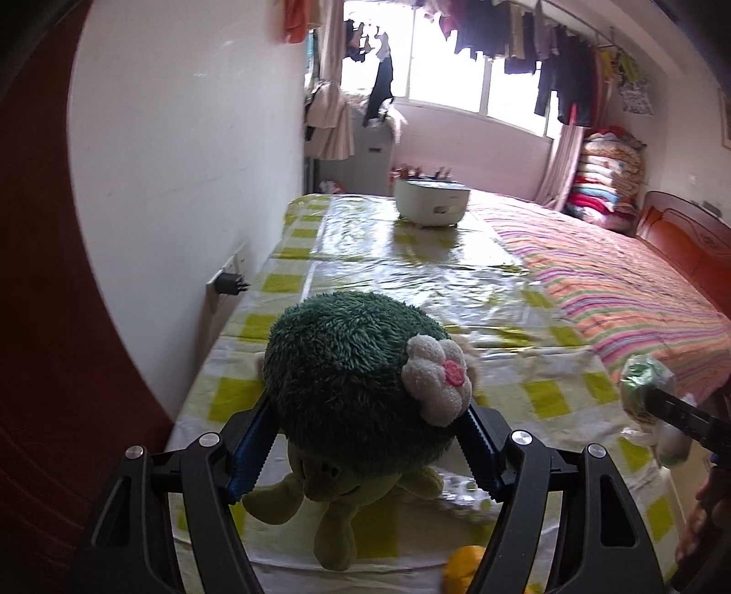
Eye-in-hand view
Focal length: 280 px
Q: What is the distance between point x=305, y=429 and point x=465, y=253, measured point to point, in cm?
A: 58.1 cm.
Q: What is the distance between point x=156, y=295 and point x=510, y=389, measured point to point, in cm?
A: 55.5 cm.
Q: What is the distance between point x=532, y=122 and point x=437, y=168, measured point to point, in cm?
A: 124.4 cm.
Q: What's the camera's distance to point x=194, y=309, in cm?
A: 53.5 cm.
Q: Need depth of point x=305, y=429 from the camera. (in cm)
A: 7.9 cm.
